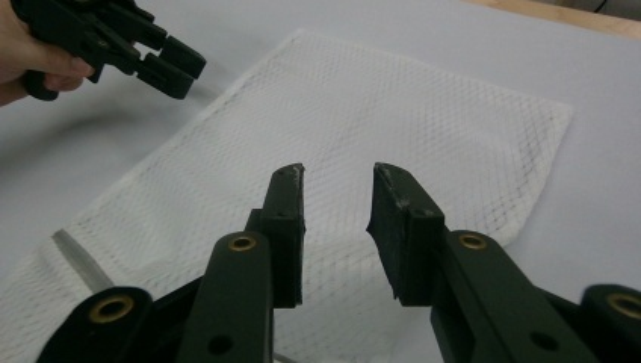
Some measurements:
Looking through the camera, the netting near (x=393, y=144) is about 26.9 cm away.
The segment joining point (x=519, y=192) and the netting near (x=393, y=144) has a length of 9.6 cm.
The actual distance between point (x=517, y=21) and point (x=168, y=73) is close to 34.4 cm.
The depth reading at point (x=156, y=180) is 28.8 cm.
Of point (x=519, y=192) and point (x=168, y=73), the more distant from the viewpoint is point (x=168, y=73).
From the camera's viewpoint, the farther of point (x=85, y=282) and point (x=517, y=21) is point (x=517, y=21).
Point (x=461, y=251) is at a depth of 6.9 cm.
